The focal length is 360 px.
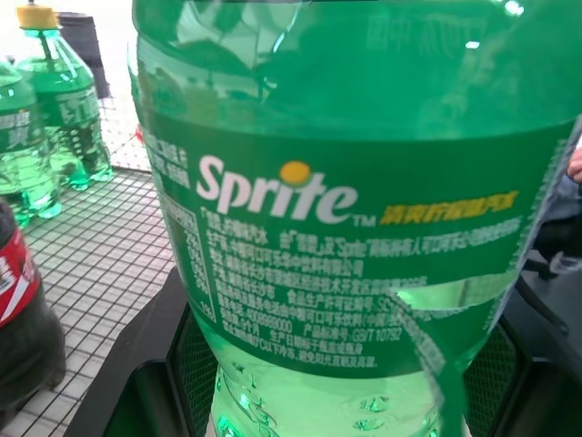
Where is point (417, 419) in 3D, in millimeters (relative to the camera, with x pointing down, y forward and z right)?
(38, 68, 25)

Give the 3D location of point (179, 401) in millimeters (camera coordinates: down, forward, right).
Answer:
(32, 63, -19)

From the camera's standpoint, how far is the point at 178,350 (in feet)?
0.199

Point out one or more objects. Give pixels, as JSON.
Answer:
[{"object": "label", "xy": [364, 199]}]

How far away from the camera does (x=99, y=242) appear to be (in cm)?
30.4

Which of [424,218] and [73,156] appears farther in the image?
[73,156]

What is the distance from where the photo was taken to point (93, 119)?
0.347 m

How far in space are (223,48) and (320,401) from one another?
57 millimetres

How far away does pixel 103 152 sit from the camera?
372 millimetres

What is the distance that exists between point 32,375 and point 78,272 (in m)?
0.106

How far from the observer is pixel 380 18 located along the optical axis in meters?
0.035

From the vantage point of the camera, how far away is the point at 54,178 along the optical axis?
318 mm

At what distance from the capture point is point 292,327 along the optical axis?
5.6cm

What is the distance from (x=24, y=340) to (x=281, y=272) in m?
0.179

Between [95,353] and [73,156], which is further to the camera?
[73,156]

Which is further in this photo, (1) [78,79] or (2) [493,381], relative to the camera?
(1) [78,79]

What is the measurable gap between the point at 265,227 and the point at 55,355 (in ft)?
0.658

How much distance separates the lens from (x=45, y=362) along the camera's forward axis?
18.5 cm
